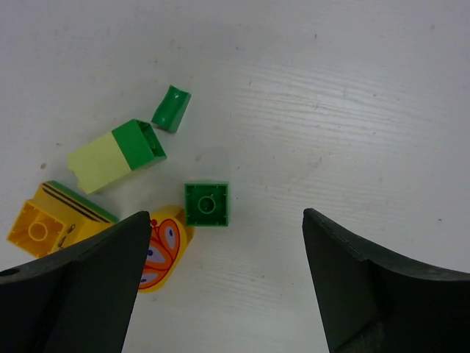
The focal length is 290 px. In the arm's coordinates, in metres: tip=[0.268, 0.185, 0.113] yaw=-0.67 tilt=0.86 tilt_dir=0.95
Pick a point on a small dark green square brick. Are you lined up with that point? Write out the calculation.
Small dark green square brick: at (206, 198)
Where the gripper would land if lowered straight down: (236, 200)
Error right in the image ≈ -0.020 m
Error up in the image ≈ 0.003 m
Image right, in the arm's axes = (cos(yaw), sin(yaw)) = (cos(-0.67), sin(-0.67)) = (0.784, -0.621)
Image up, in the arm's axes = (-sin(yaw), cos(yaw)) = (0.621, 0.784)
Move = error right · image right + error up · image up = -0.020 · (0.784, -0.621) + 0.003 · (0.621, 0.784) = (-0.014, 0.015) m
Goal = tip + move = (0.268, 0.185) + (-0.014, 0.015) = (0.254, 0.200) m
Length of the move = √((-0.014)² + 0.015²) = 0.021 m
Lined up (within 0.02 m)? 0.021 ≥ 0.02, so no
